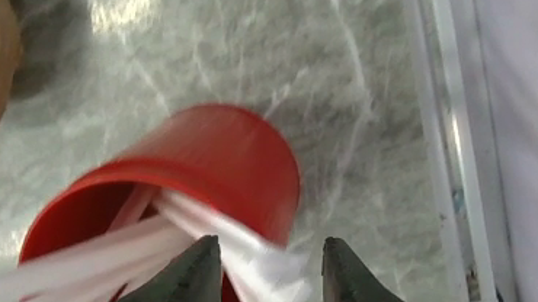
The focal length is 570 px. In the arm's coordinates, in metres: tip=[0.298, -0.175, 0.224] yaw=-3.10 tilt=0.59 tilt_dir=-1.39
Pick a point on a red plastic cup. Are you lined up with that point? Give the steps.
Red plastic cup: pixel (217, 153)
Going straight down, the gripper lands at: (320, 107)
Gap right in the picture ≈ -0.040 m
Gap up in the picture ≈ -0.003 m
Picture right, in the arm's axes = (cos(yaw), sin(yaw)) = (cos(-3.10), sin(-3.10)) = (-0.999, -0.042)
Picture up, in the arm's axes = (-sin(yaw), cos(yaw)) = (0.042, -0.999)
Move = gap right × picture right + gap up × picture up = -0.040 × (-0.999, -0.042) + (-0.003) × (0.042, -0.999) = (0.040, 0.005) m
Target = tip + move = (0.298, -0.175) + (0.040, 0.005) = (0.338, -0.170) m
Length of the move = √(0.040² + 0.005²) = 0.040 m
Lined up (within 0.02 m)? 0.040 ≥ 0.02, so no
